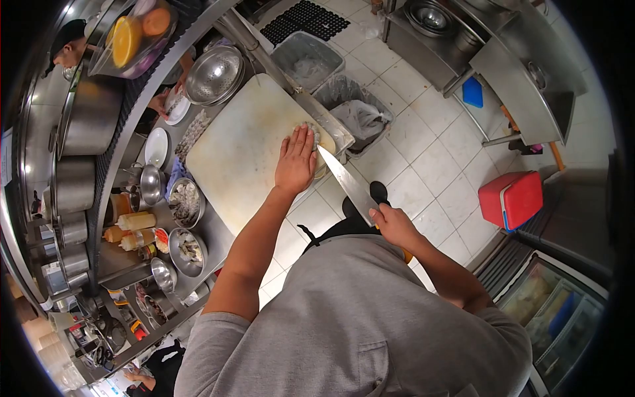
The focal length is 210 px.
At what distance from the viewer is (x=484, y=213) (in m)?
1.13

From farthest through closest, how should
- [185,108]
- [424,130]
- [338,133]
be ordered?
1. [424,130]
2. [185,108]
3. [338,133]

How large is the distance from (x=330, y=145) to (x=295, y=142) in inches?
3.29

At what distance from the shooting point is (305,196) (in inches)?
54.47

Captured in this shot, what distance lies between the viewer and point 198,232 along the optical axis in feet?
2.23

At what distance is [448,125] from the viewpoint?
43.06 inches

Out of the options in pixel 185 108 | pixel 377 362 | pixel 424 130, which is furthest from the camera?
pixel 424 130

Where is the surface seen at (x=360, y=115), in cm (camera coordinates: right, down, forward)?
(24.6, -40.7, 91.3)

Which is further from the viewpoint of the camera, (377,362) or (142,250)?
(142,250)

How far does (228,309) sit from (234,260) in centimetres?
8.5

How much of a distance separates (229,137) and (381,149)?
102.0cm

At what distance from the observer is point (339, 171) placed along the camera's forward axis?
0.48 metres

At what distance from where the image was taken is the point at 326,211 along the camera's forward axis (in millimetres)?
1369

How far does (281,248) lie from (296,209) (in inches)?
13.82

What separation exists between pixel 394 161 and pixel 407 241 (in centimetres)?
98.6

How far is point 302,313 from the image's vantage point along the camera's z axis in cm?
24.8

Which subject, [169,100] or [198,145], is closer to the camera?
[198,145]

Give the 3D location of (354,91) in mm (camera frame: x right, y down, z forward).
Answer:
(217, -525, 877)

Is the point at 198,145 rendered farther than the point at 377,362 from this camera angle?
Yes

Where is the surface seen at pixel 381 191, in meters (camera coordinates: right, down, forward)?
(0.471, -0.054, 1.286)

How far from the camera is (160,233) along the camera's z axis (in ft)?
2.25

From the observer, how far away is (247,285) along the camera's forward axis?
301mm

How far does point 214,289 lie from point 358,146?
920mm
